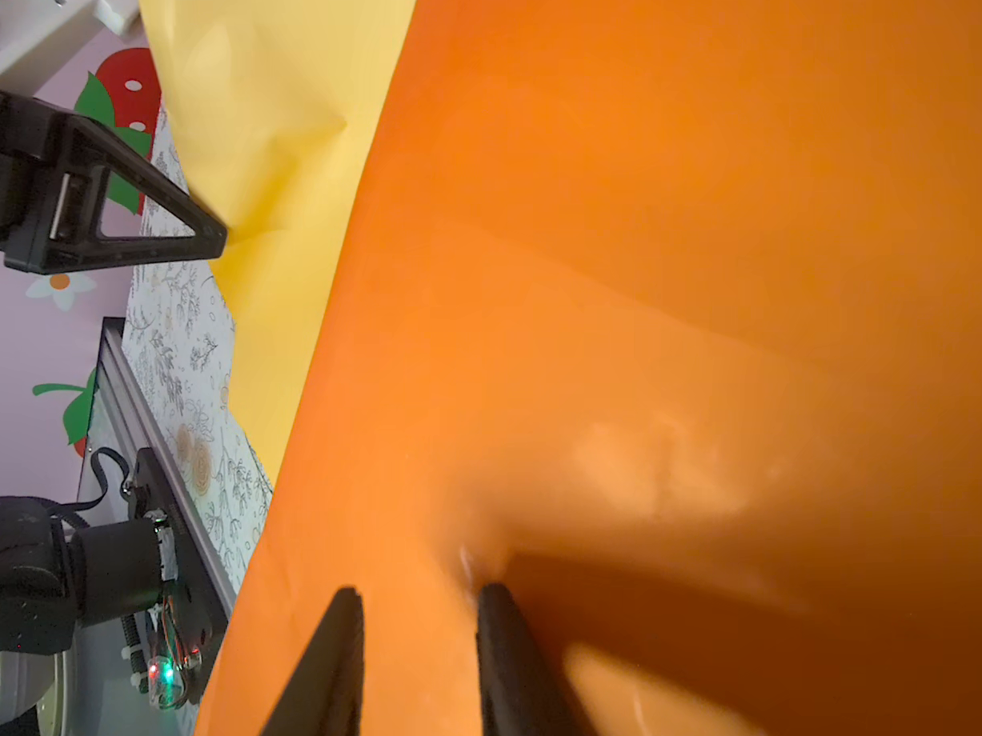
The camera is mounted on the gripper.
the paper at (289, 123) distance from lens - 21.4cm
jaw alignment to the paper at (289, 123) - left: 5.4cm / up: 5.6cm
